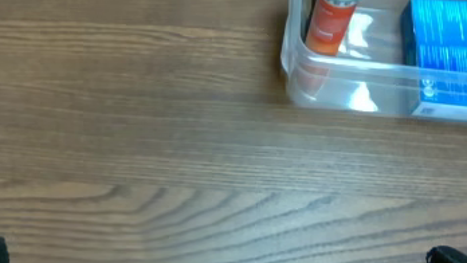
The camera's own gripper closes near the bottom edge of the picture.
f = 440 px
distance from fingertips to the blue box at x=455, y=27 (m)? Leave out the unit.
=> 0.383
